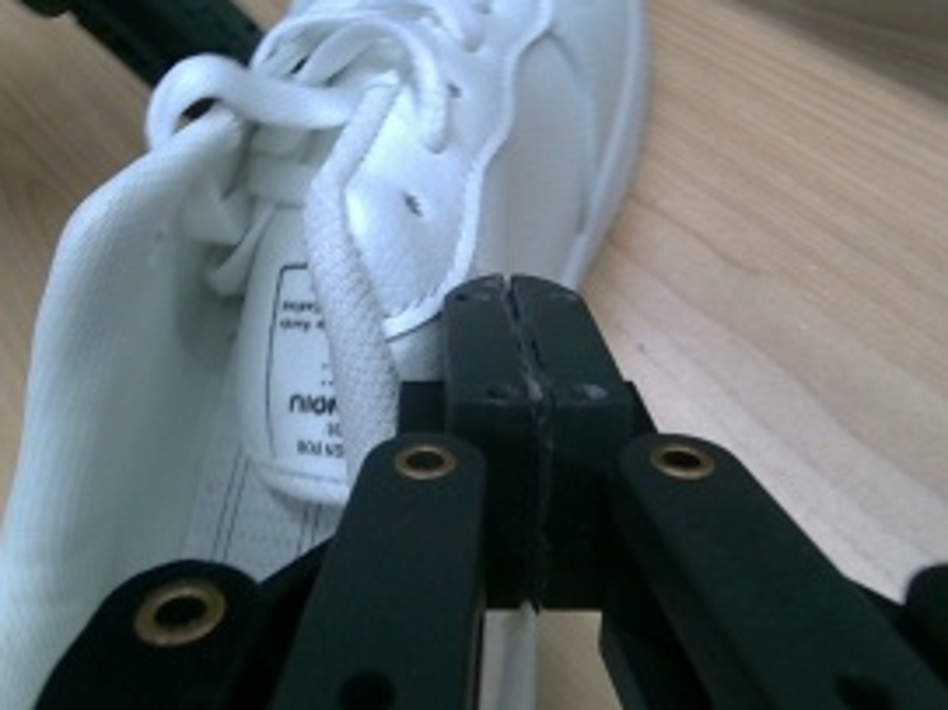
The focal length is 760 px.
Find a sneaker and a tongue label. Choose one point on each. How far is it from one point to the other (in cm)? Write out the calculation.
Sneaker: at (400, 162), depth ≈ 13.7 cm
Tongue label: at (302, 379), depth ≈ 13.4 cm
Offset across the image ≈ 4.2 cm
Depth offset = 13.7 - 13.4 = 0.3 cm
Total distance = sqrt(offset across the image^2 + depth offset^2) = sqrt(4.2^2 + 0.3^2) = 4.2 cm
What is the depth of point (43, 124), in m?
0.283
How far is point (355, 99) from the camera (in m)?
0.149
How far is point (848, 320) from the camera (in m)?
0.177
